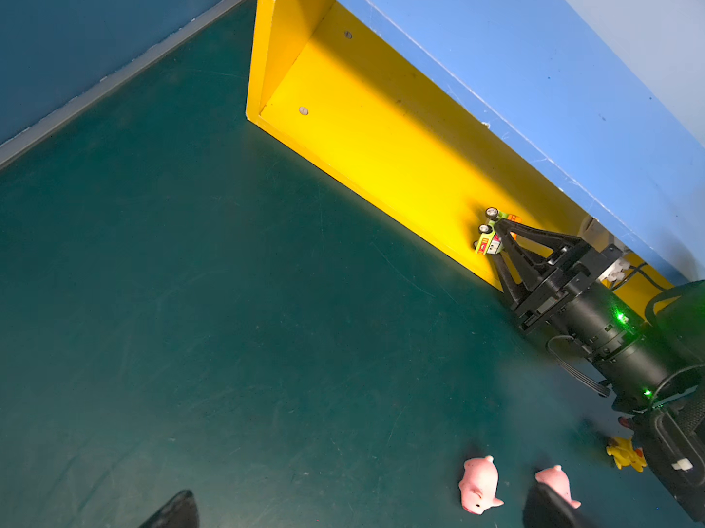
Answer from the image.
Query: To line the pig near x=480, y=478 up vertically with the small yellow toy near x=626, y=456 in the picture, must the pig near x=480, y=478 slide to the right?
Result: Yes
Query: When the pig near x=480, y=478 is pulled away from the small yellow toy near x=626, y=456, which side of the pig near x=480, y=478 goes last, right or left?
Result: Right
